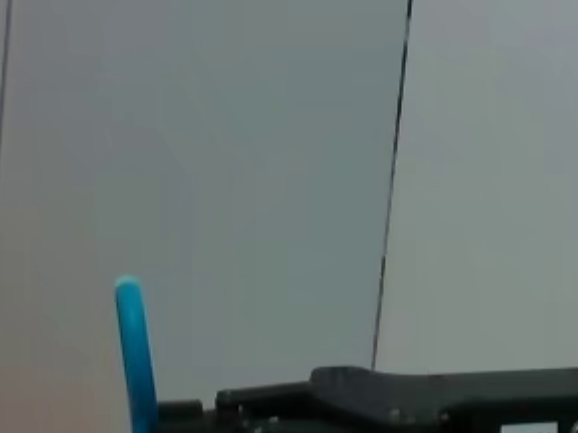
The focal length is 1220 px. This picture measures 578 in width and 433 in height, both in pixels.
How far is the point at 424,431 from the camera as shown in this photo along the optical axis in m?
0.332

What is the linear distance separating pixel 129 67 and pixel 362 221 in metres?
0.292

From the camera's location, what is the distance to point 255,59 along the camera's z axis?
697 mm

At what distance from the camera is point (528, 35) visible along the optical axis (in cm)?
83.8

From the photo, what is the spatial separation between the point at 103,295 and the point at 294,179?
19.4cm

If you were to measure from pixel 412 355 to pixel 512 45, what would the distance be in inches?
8.95

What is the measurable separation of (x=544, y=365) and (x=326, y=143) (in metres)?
0.221

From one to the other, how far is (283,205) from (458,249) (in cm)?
17.0

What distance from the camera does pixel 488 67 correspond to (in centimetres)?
85.0

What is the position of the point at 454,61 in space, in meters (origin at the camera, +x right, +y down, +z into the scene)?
(0.115, -0.108, 0.861)

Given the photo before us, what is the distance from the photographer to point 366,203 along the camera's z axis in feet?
2.773

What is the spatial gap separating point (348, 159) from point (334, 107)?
0.145ft

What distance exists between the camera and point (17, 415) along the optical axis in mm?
543

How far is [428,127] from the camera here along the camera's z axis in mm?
868

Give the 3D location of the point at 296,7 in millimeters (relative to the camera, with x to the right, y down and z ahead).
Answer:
(4, -124, 732)

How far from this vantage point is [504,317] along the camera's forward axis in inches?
33.12

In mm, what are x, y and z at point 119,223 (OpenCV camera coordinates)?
(-83, 3, 597)

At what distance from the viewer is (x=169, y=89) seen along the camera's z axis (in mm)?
623
